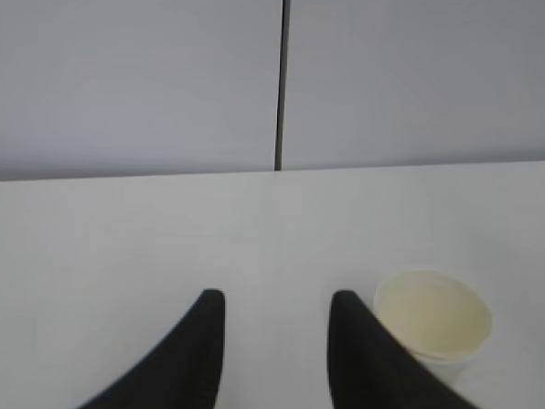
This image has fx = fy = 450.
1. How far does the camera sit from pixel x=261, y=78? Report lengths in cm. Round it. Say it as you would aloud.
Fifty-one centimetres
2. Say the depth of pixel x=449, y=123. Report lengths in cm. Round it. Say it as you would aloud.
Fifty-eight centimetres
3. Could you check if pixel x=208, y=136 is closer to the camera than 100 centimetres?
Yes
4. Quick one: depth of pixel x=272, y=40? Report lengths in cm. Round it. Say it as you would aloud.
Forty-eight centimetres
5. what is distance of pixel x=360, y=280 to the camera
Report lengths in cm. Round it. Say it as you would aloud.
Forty-three centimetres
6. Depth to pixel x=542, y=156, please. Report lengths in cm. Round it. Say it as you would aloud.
Sixty-three centimetres
